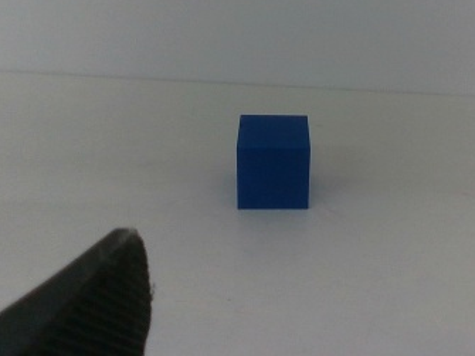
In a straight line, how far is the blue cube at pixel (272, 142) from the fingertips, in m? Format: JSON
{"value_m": 0.318}
